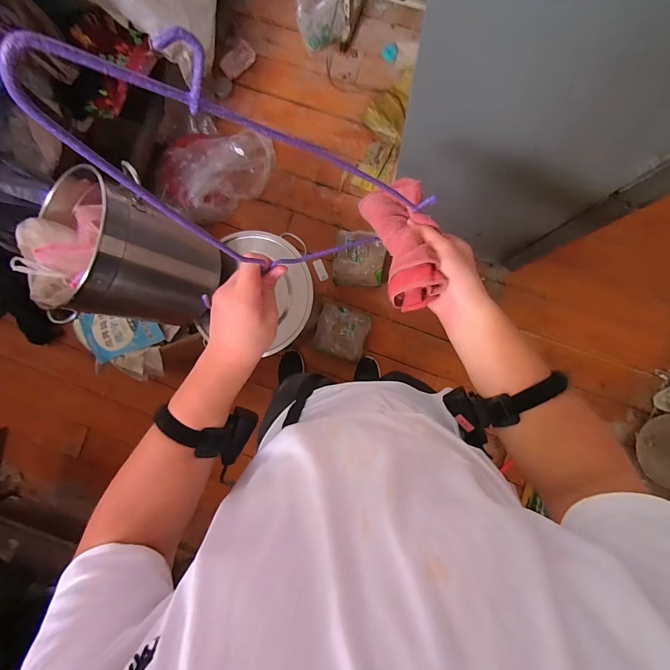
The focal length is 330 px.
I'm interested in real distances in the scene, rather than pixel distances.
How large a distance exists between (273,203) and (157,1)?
718 millimetres

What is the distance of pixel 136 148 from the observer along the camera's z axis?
4.642 feet

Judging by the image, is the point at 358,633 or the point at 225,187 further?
the point at 225,187

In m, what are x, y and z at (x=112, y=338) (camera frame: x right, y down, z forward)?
(-0.776, 0.013, 1.154)

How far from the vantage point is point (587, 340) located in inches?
54.68

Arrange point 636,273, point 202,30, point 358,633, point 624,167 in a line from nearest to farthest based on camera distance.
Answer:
point 358,633, point 624,167, point 202,30, point 636,273

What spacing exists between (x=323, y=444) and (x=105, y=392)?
163.9cm

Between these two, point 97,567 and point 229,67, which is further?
point 229,67

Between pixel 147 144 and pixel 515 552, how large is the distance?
5.933 feet

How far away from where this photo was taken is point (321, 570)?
0.722ft

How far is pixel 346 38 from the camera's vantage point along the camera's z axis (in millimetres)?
1451

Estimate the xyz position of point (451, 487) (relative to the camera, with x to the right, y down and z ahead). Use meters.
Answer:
(0.096, 0.125, 0.272)

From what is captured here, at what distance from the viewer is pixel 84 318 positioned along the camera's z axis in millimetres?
1145

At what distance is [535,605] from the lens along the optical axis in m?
0.181

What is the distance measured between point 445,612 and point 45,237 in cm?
111.1

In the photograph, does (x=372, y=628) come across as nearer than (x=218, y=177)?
Yes

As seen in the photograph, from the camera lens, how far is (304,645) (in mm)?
182

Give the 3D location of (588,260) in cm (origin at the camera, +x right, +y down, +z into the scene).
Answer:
(103.9, -30.4, 135.7)

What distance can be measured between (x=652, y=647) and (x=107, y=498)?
444 millimetres

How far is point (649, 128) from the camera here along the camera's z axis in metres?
0.645

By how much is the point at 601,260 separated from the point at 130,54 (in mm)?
1872

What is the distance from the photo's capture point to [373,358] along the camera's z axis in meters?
1.424

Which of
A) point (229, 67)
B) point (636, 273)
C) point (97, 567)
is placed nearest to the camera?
point (97, 567)
